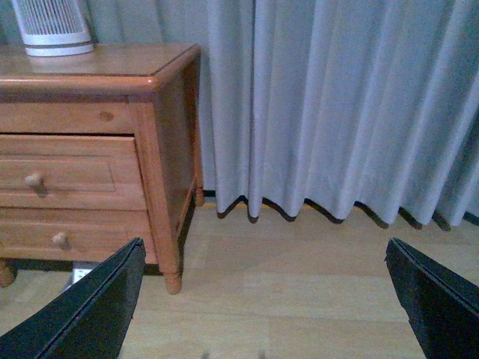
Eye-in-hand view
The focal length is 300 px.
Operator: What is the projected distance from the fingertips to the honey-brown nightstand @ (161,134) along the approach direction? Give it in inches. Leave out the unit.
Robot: 15.1
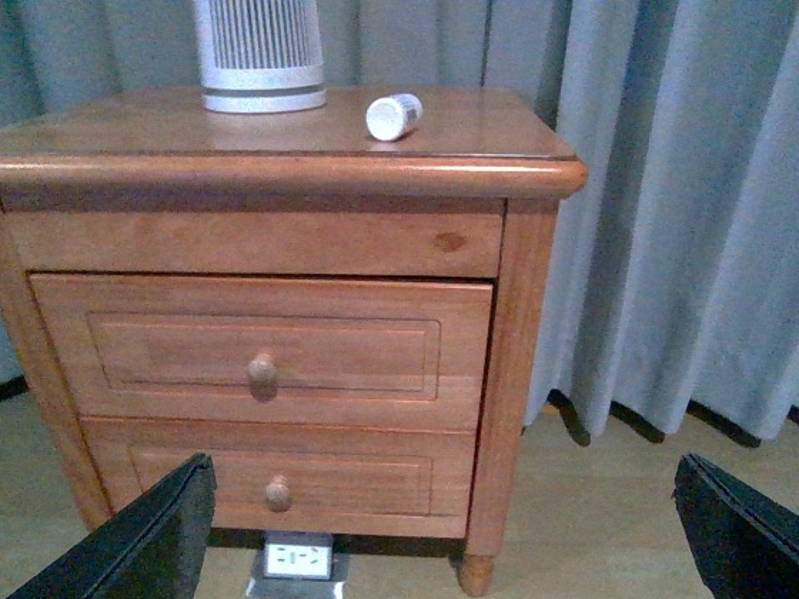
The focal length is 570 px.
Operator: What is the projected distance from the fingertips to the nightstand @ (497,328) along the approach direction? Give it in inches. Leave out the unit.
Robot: 13.2
